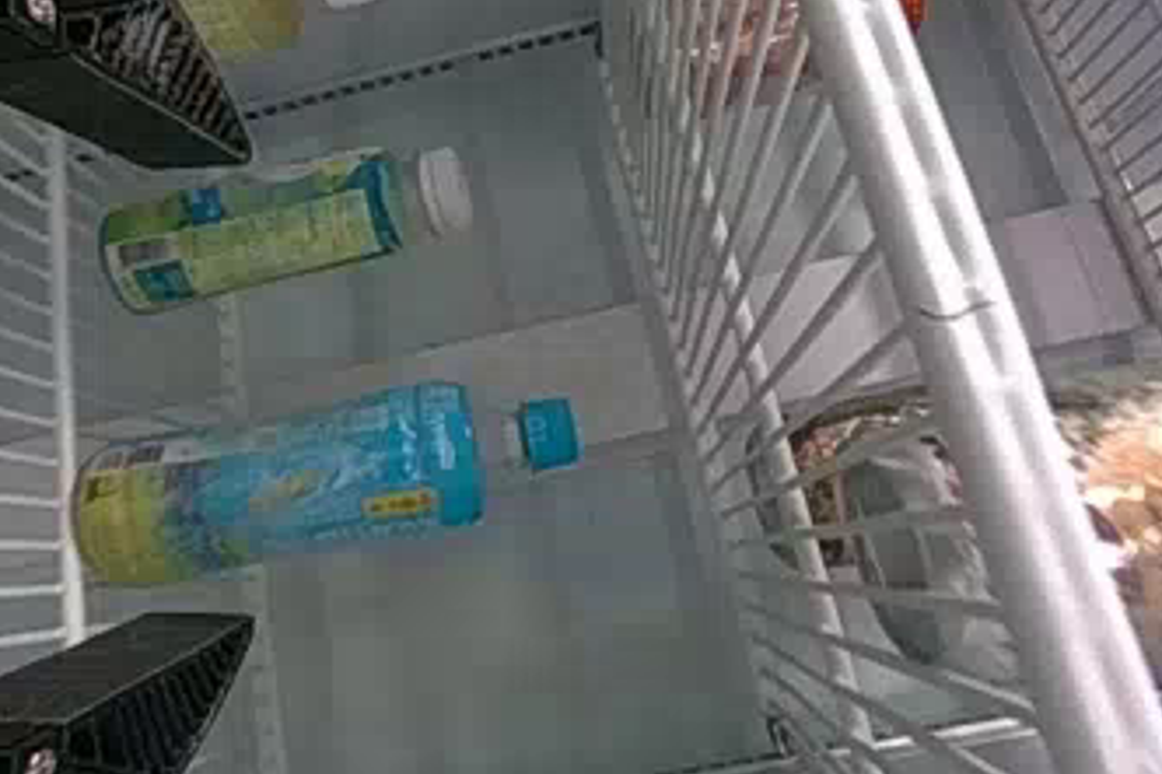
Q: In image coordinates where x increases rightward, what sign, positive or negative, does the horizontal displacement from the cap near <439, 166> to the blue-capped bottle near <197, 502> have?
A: negative
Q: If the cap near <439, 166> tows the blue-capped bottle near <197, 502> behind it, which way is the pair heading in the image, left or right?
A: right
